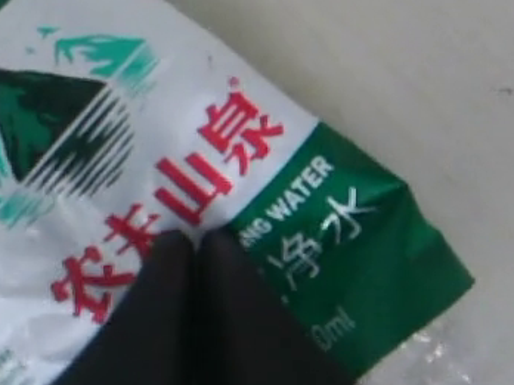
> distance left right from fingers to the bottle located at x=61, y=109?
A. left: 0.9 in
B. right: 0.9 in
A
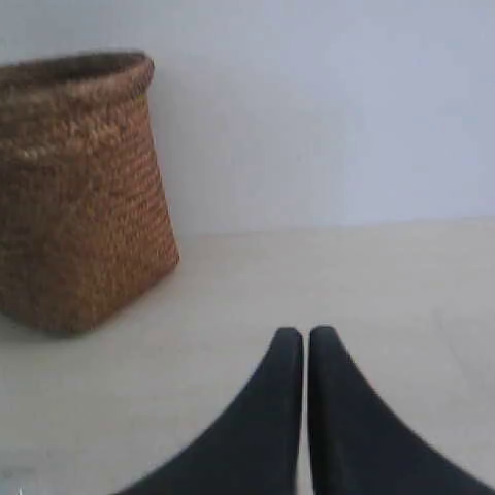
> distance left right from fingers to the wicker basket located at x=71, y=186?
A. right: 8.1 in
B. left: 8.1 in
B
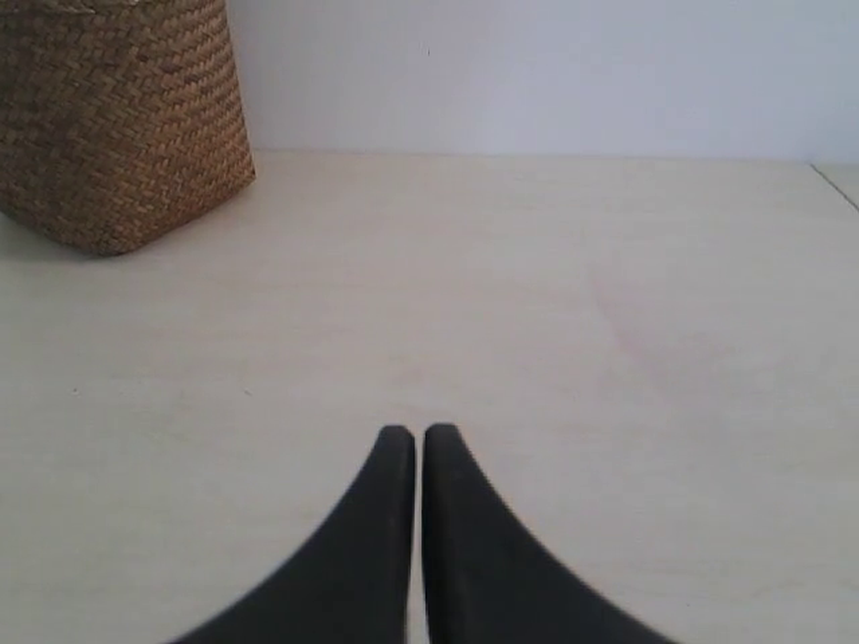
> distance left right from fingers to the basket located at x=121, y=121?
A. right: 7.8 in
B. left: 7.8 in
B
